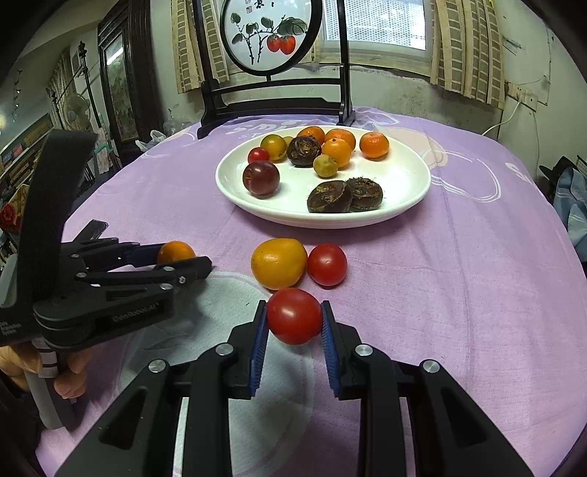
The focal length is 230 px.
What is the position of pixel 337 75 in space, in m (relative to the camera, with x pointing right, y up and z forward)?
(0.195, 0.807, 0.797)

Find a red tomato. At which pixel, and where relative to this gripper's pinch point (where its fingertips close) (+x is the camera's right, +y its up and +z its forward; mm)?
[294,315], offset (-1, 6, -25)

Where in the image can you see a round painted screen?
(271,35)

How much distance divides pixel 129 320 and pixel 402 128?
1.634 feet

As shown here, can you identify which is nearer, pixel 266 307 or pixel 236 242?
pixel 266 307

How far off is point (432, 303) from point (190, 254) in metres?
0.195

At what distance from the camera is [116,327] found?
8.0 centimetres

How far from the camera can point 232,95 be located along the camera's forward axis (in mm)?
1032

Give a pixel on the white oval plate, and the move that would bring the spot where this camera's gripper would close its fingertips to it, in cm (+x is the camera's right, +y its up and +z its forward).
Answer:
(403, 191), offset (12.2, 10.3, 10.0)

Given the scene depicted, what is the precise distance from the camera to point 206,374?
0.201ft

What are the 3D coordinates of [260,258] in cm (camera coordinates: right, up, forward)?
(-2.4, -0.6, 15.6)

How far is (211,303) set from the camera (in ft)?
0.542

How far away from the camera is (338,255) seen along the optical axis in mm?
160

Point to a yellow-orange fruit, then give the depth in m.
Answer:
(278, 262), 0.152 m

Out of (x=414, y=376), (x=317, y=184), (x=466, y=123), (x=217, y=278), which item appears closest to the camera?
(x=414, y=376)

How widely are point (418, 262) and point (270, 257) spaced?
0.125 metres

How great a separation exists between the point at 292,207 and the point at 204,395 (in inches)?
7.68

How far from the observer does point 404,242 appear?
0.623ft

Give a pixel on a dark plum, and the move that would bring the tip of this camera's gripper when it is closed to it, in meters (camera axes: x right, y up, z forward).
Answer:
(261, 178), offset (-0.035, 0.110, 0.092)

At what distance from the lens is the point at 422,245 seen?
0.185m

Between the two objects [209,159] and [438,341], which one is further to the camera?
[209,159]

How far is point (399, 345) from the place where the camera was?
0.130m
